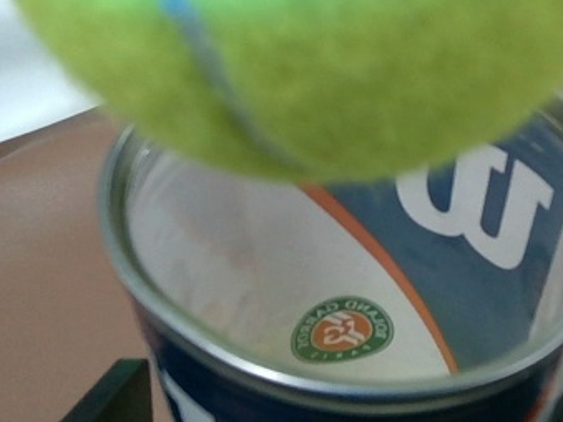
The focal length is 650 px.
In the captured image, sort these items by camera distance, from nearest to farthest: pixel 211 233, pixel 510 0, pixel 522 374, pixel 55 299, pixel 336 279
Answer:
pixel 510 0
pixel 522 374
pixel 211 233
pixel 336 279
pixel 55 299

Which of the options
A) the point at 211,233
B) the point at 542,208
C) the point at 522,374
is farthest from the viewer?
the point at 211,233

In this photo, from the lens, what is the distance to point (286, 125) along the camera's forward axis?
0.261ft

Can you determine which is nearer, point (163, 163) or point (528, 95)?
point (528, 95)

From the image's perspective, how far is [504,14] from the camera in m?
0.069

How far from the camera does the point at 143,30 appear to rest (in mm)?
75

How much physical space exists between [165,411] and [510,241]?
8.12 inches

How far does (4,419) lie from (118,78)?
0.858 ft

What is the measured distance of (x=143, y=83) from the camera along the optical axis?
0.080m

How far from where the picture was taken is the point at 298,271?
168 mm

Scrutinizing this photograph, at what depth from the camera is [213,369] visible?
94 millimetres

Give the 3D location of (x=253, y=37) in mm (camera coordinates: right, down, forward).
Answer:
(-3, -19, 72)

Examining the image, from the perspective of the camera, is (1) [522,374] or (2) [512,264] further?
(2) [512,264]

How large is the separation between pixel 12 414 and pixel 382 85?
10.97 inches

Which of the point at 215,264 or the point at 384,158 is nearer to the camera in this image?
the point at 384,158

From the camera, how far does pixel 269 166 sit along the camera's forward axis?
8.7 centimetres

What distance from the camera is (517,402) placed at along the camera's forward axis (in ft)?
0.314

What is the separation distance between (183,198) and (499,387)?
2.98 inches

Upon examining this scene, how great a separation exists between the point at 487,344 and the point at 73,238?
279 millimetres

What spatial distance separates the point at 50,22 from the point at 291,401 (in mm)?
58

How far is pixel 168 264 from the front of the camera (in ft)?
0.461

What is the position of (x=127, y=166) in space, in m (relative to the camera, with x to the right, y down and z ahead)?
(-0.027, -0.008, 0.121)

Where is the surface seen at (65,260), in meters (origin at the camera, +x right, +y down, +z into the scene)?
(-0.113, 0.025, 0.367)
